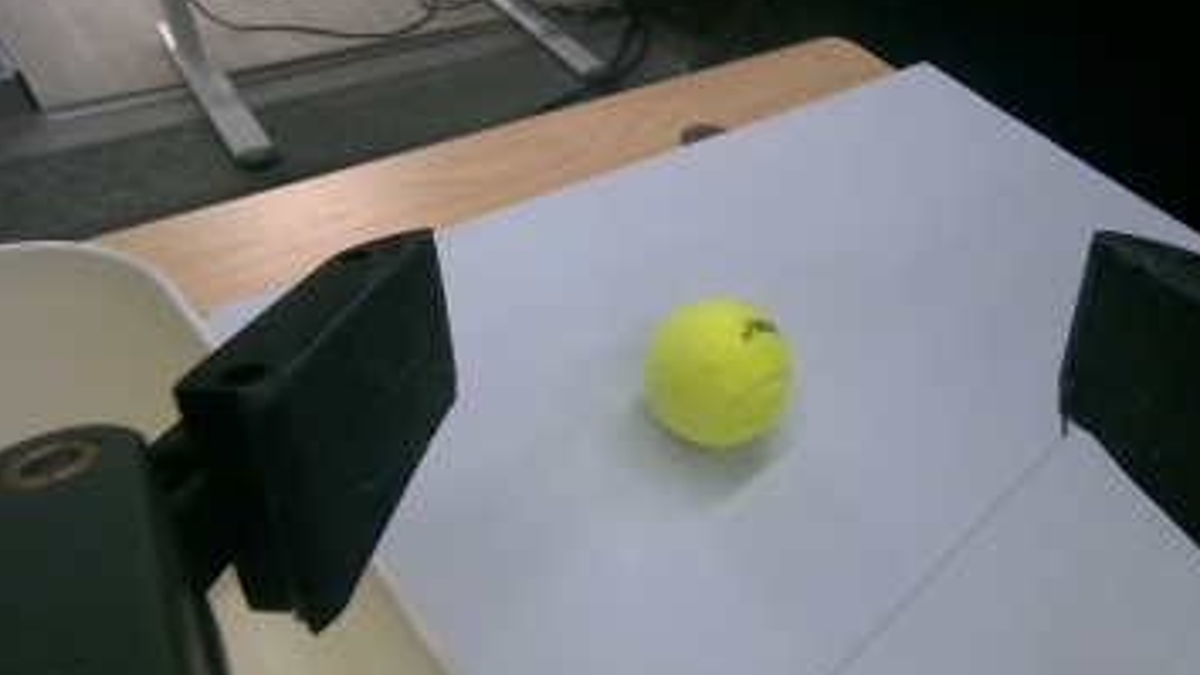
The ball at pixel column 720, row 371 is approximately 6.4 centimetres in width.
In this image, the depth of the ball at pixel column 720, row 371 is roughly 30.1 centimetres.
